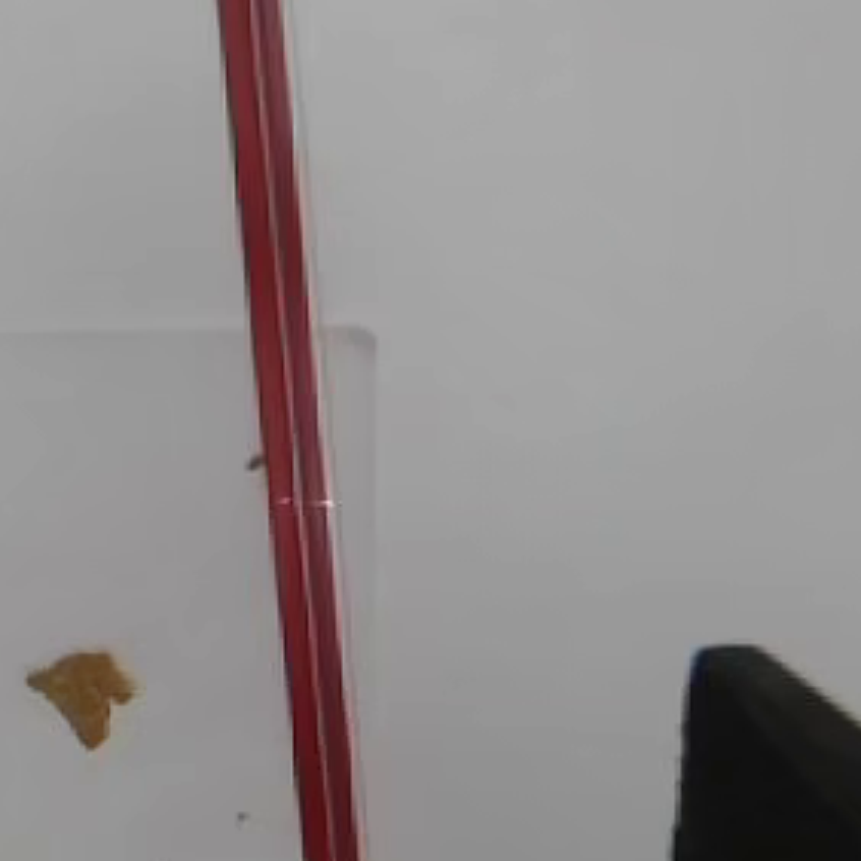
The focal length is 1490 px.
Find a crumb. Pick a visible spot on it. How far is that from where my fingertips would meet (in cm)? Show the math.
Where the fingertips would meet: at (250, 760), depth ≈ 11.9 cm
Crumb: at (83, 682), depth ≈ 26.7 cm
Ahead = object depth - fingertip depth = 26.7 - 11.9 = 14.8 cm
Right of the fingertips ≈ -3.0 cm
Down from the fingertips ≈ 2.7 cm
Total distance = sqrt(ahead^2 + right^2 + down^2) = sqrt(14.8^2 + (-3.0)^2 + 2.7^2) = 15.3 cm
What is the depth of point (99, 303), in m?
0.252
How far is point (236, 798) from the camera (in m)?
0.274
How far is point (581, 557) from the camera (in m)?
0.267
